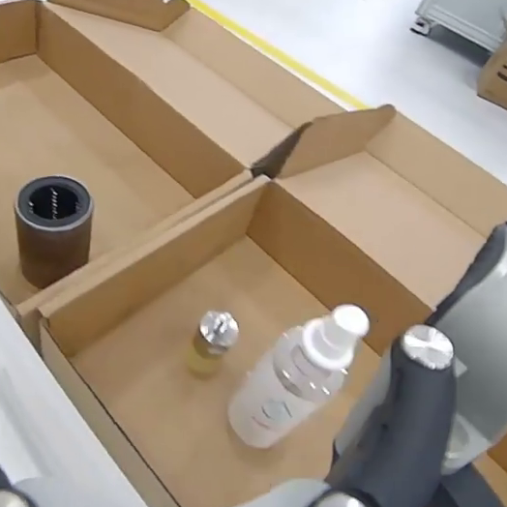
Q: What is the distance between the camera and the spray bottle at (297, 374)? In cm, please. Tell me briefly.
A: Somewhere near 23.0 cm.
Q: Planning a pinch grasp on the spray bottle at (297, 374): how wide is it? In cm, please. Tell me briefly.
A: Around 3.9 cm across.
